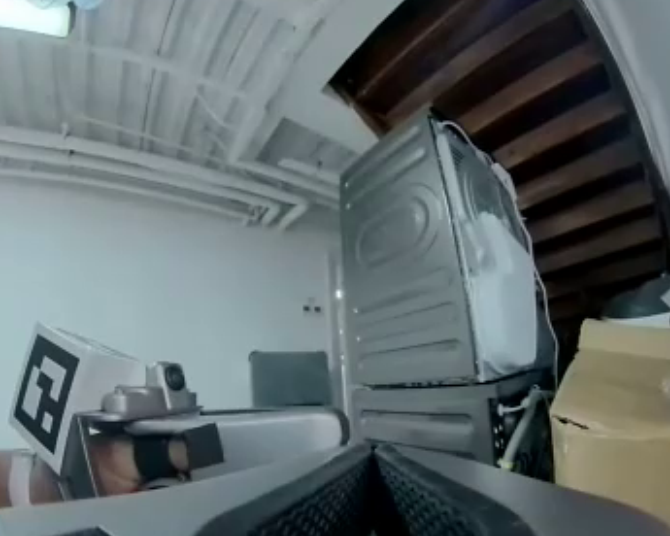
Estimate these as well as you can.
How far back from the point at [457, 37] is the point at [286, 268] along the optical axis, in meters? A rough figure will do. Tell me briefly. Approximately 1.4 m.
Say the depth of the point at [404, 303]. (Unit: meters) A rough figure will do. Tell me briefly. Roughly 0.8 m from the viewpoint.
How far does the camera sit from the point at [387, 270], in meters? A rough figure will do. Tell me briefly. Close to 0.9 m.
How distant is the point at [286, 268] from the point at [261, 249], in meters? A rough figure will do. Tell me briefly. Roughly 0.3 m in a straight line.
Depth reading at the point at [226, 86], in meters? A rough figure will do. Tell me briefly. Looks like 1.6 m.
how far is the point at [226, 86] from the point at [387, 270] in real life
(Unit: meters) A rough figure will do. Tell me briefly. That's roughly 1.6 m.
